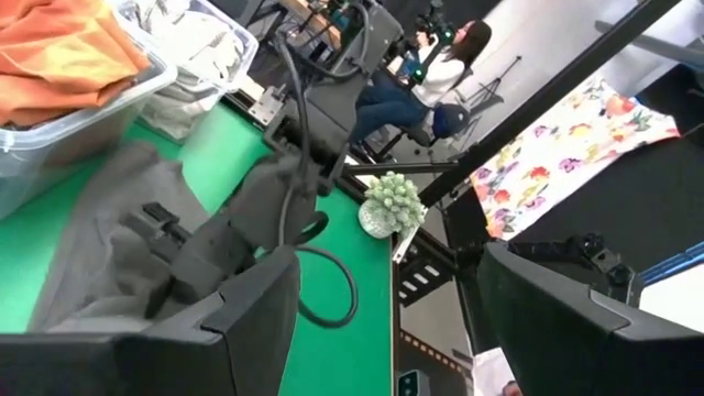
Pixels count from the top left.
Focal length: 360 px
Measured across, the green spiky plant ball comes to 0.117 meters.
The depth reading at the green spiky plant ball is 0.863 meters.
